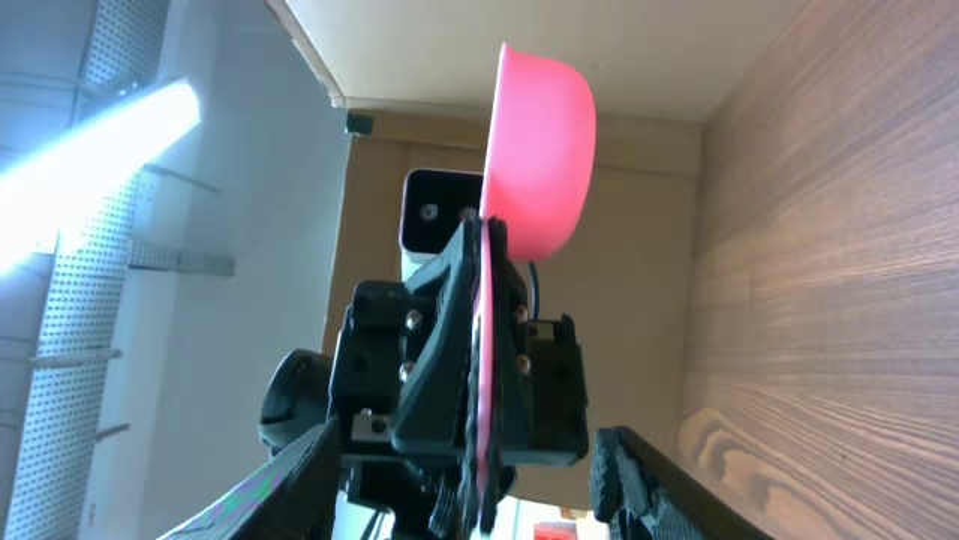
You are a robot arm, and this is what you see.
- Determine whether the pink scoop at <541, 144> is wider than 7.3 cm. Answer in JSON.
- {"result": false}
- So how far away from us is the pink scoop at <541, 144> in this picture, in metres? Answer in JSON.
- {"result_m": 0.148}
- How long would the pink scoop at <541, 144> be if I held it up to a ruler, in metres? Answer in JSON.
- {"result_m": 0.065}
